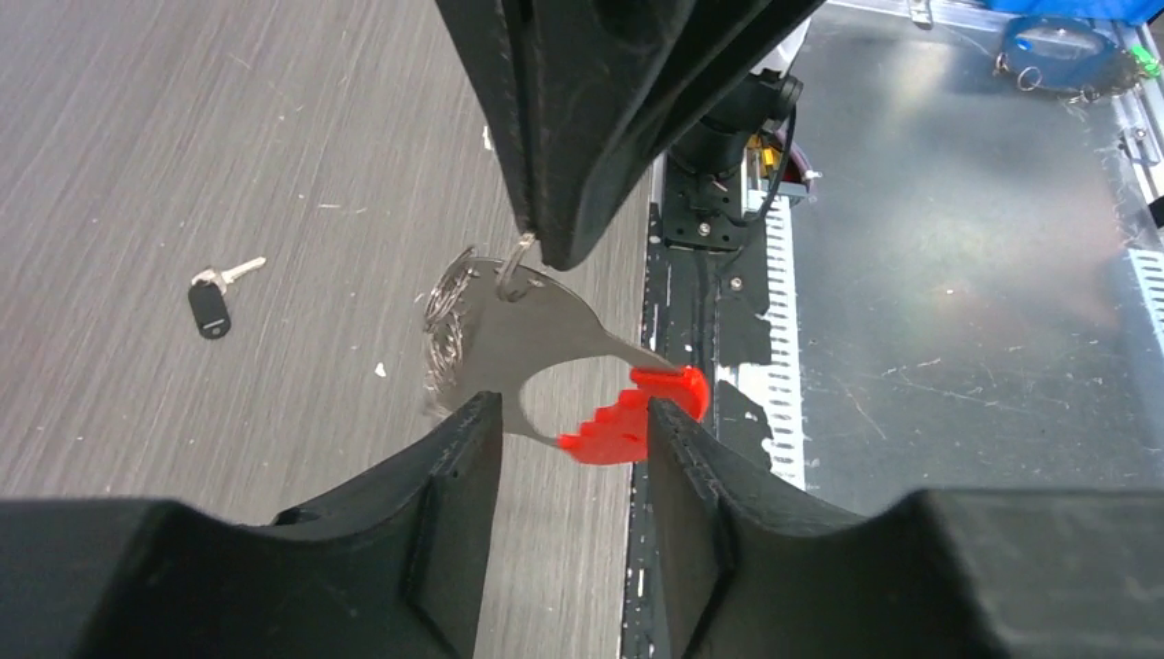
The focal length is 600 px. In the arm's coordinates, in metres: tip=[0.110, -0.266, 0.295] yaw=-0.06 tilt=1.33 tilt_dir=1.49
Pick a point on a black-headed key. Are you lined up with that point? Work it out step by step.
Black-headed key: at (207, 284)
Where the gripper would land, going straight down: (540, 542)
Offset right in the image ≈ -0.256 m
Offset up in the image ≈ 0.178 m
Image right, in the arm's axes = (cos(yaw), sin(yaw)) = (cos(-0.06), sin(-0.06)) = (0.998, -0.060)
Image up, in the arm's axes = (-sin(yaw), cos(yaw)) = (0.060, 0.998)
Move = offset right × image right + offset up × image up = -0.256 × (0.998, -0.060) + 0.178 × (0.060, 0.998) = (-0.245, 0.193) m
Goal = tip + move = (0.110, -0.266) + (-0.245, 0.193) = (-0.135, -0.073) m
Distance to move = √((-0.245)² + 0.193²) = 0.312 m
Lined up (within 0.02 m)? 0.312 ≥ 0.02, so no
